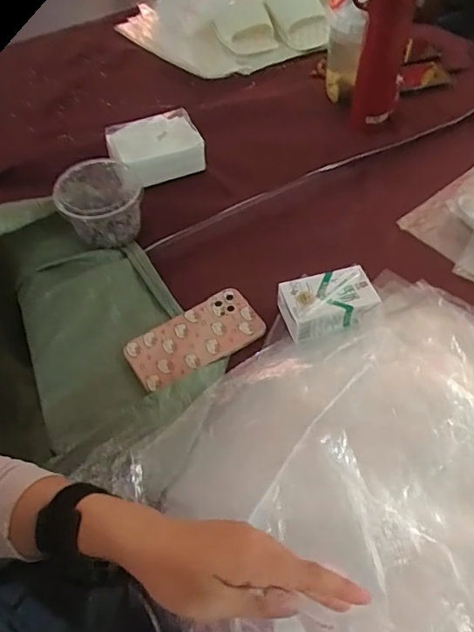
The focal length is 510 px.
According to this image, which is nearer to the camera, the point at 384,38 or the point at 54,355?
the point at 54,355

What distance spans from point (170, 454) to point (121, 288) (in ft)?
0.769

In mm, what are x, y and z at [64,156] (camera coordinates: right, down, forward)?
(-271, -252, 796)

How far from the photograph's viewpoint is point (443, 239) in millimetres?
706

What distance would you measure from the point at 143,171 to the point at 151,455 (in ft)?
1.370

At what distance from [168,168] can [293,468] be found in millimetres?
475

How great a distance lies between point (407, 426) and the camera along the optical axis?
50.4 centimetres

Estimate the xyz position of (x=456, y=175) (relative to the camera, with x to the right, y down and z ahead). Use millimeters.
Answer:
(330, -212, 762)

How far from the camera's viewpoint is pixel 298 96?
2.887ft

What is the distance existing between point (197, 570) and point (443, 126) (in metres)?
0.778

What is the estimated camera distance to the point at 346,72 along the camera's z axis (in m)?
0.842

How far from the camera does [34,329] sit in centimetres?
61.9

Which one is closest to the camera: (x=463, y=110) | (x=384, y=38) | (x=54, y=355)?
(x=54, y=355)

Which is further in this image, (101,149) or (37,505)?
(101,149)

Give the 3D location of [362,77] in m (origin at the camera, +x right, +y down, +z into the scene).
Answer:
(0.206, -0.394, 0.833)

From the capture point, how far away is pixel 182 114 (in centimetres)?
76.8

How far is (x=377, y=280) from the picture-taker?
2.141 ft

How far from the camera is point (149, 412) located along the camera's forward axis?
52.5cm

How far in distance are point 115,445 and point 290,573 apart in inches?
10.12

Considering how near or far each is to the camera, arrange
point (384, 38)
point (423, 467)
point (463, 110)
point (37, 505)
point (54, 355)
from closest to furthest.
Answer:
point (37, 505) → point (423, 467) → point (54, 355) → point (384, 38) → point (463, 110)

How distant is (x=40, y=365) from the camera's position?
60.0 centimetres

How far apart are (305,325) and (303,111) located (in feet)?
1.559

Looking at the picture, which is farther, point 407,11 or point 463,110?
point 463,110
